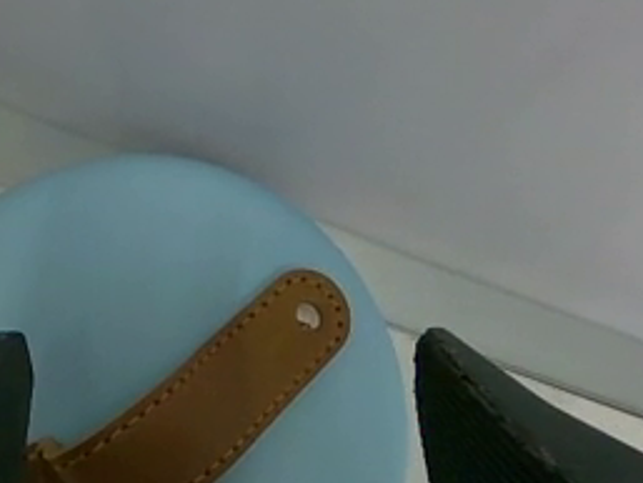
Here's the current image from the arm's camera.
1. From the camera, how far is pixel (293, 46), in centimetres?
18.7 centimetres
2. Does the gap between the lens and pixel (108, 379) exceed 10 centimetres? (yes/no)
Yes
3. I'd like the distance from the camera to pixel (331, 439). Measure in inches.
7.8 inches
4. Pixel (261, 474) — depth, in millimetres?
188 millimetres
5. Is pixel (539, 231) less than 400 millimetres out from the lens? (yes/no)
Yes
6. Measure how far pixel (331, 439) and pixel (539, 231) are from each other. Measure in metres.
0.080 metres
